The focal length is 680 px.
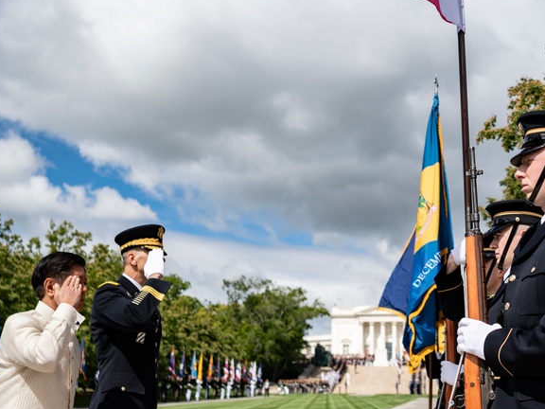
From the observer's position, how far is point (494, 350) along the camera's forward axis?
8.58 ft

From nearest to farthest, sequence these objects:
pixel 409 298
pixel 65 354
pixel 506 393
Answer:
pixel 506 393 < pixel 65 354 < pixel 409 298

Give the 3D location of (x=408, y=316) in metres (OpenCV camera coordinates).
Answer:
(1.18, 0.97, 5.87)

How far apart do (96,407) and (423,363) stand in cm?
414

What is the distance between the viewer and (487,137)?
781 inches

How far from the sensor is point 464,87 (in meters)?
3.62

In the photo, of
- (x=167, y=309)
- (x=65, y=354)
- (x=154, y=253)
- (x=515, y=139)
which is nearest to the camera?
(x=65, y=354)

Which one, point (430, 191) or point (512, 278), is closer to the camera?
point (512, 278)

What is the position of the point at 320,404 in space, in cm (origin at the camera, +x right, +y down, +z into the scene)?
(250, 1035, 3559)

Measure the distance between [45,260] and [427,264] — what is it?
10.4 feet

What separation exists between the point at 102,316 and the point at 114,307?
0.12m

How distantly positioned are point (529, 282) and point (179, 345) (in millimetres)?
46569

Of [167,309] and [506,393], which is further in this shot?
[167,309]

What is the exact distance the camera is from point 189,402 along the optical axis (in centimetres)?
4036

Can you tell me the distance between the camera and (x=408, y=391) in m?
67.9

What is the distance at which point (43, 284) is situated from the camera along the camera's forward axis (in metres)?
4.14

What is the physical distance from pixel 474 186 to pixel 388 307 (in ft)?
9.52

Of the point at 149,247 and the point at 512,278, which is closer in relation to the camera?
the point at 512,278

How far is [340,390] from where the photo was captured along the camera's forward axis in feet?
233

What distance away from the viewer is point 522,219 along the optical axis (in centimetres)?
460

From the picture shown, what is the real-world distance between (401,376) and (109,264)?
1808 inches

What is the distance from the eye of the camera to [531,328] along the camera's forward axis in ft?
8.67

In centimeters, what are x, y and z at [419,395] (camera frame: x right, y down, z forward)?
(1256, 1626, 5783)
